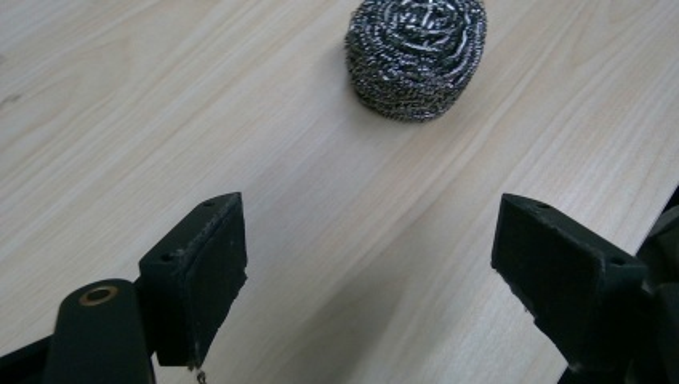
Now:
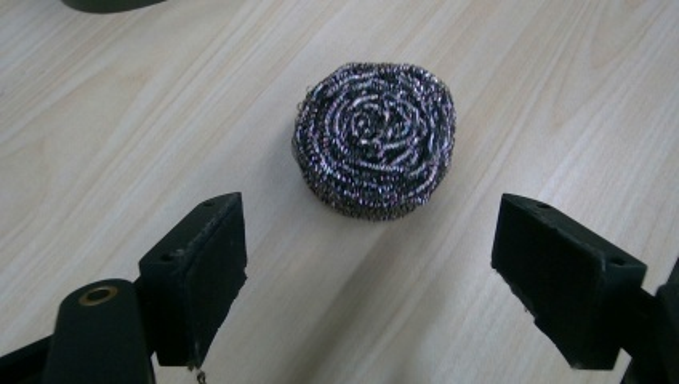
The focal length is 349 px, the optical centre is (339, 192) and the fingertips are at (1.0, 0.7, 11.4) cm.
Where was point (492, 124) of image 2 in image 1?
[516, 58]
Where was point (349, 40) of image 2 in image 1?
out of view
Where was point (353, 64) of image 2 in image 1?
out of view
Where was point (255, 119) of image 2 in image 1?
[310, 35]
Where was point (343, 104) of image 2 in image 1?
[393, 2]
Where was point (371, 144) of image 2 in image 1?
[415, 29]
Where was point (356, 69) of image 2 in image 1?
out of view
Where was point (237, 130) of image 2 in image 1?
[294, 43]
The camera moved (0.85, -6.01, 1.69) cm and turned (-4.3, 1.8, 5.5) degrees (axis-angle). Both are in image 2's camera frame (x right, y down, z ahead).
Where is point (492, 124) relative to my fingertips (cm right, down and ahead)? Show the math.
Same point in image 1: (516, 58)
Lens distortion: small
Corrected for the turn = (516, 58) rotated by (4.3, -1.8, -5.5) degrees = (493, 13)
Disparity in y = 13 - 124 = -111 px
Pixels from centre = 13 - 192 = -179 px
Depth = (focal length × move down - pixels from centre × move ahead) / disparity = (349 × (-6.01) - (-179) × 1.69) / (-111) = (-2097.49 - (-302.51)) / (-111) = -1794.98 / (-111) = 16.2 cm
Right of the camera = (x - centre x) × depth / focal length = (492 - 339) × 16.2 / 349 = 7.1 cm
Down from the camera = (y - centre y) × depth / focal length = (124 - 192) × 16.2 / 349 = -3.2 cm
Offset = (right, down, depth) - fingertips = (7.1, -3.2, 16.2) - (1.0, 0.7, 11.4) = (6.1, -3.9, 4.8) cm
Between the fingers? no
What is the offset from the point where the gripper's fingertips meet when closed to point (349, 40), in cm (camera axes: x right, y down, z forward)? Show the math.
Same point in image 1: out of view, so can't triangulate
Depth ≈ 17.1 cm
Right of the camera = (x - centre x) × depth / focal length = (349 - 339) × 17.1 / 349 = 0.5 cm
Down from the camera = (y - centre y) × depth / focal length = (40 - 192) × 17.1 / 349 = -7.4 cm
Offset = (right, down, depth) - fingertips = (0.5, -7.4, 17.1) - (1.0, 0.7, 11.4) = (-0.5, -8.1, 5.7) cm
Between the fingers? no
